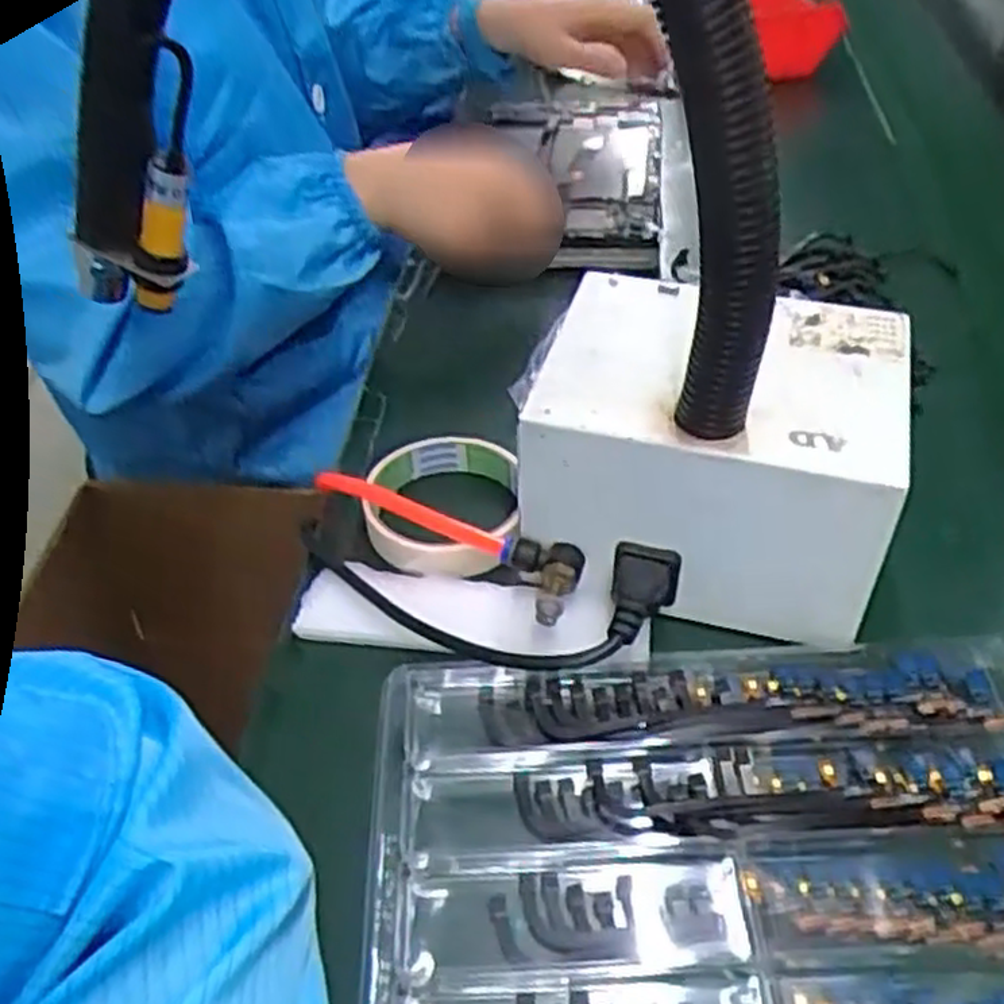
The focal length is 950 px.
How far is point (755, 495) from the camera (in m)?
0.397
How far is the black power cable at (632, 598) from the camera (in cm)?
42.9
